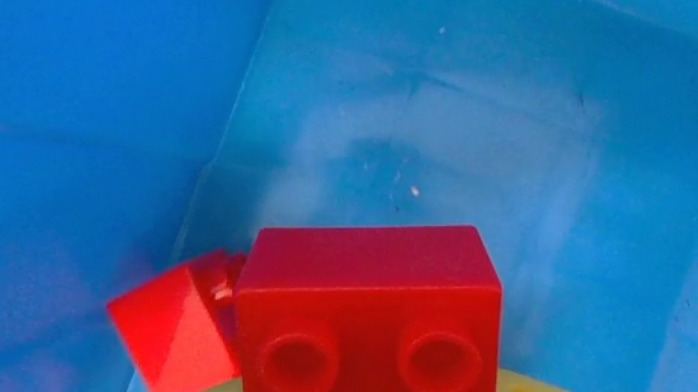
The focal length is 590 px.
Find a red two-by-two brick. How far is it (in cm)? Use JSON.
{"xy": [368, 324], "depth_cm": 6.6}
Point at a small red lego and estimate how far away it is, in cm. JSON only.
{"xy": [174, 323], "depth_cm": 12.5}
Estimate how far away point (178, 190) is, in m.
0.14
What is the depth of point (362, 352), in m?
0.07
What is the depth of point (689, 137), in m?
0.15
